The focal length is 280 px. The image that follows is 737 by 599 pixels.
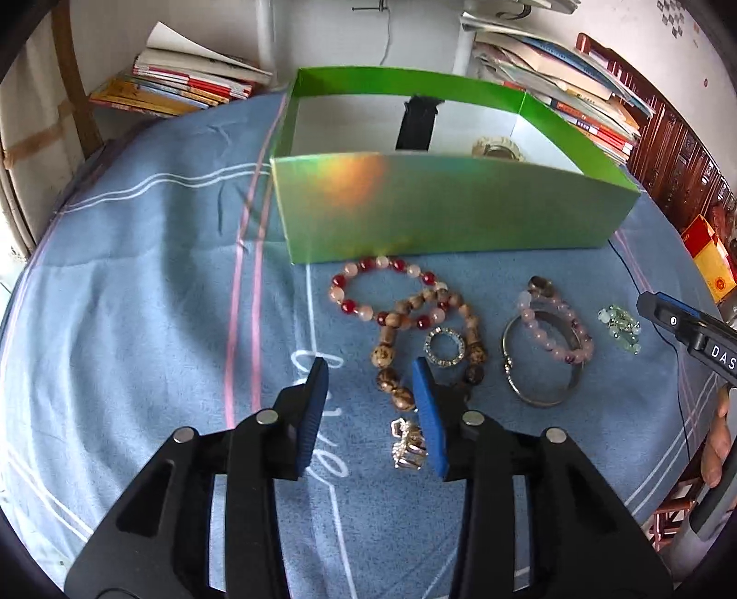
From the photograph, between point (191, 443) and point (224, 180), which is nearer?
point (191, 443)

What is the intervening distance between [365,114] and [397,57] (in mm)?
313

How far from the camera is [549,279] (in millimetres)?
177

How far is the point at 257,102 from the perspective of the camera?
1.037 ft

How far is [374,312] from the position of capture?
155mm

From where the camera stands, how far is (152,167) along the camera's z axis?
0.768ft

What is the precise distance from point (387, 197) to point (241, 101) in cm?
35.6

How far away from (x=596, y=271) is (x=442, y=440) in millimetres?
216

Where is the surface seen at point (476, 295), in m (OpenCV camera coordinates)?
(0.067, 0.002, 0.165)

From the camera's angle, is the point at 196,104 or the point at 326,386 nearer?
the point at 326,386

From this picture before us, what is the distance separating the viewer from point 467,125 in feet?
0.955

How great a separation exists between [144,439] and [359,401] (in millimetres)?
123

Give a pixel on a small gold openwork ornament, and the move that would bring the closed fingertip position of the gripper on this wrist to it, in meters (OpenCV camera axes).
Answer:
(408, 443), offset (0.017, 0.028, -0.025)

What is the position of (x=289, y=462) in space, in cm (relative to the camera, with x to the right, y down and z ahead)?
(-2.1, 4.5, 6.3)

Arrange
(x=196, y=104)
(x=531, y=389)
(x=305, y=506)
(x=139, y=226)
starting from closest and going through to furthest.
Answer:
(x=305, y=506), (x=531, y=389), (x=139, y=226), (x=196, y=104)

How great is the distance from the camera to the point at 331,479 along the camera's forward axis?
0.347 ft

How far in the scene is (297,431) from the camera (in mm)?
74

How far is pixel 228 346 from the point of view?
0.137m
